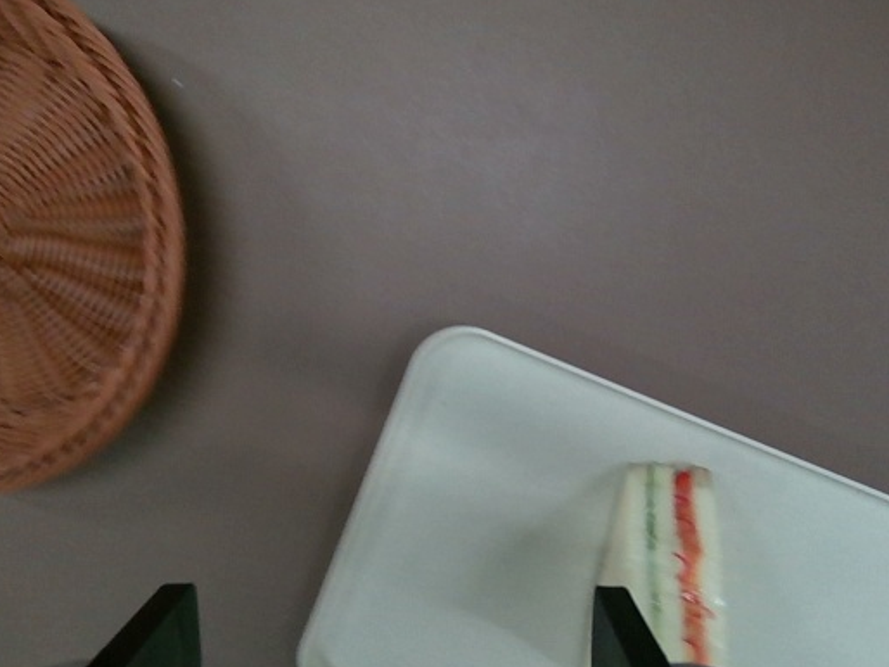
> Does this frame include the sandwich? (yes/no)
yes
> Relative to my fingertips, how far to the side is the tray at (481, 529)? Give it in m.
right: 0.032m
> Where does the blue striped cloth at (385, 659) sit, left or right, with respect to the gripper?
I'd need a view that shows the blue striped cloth, and this one doesn't.
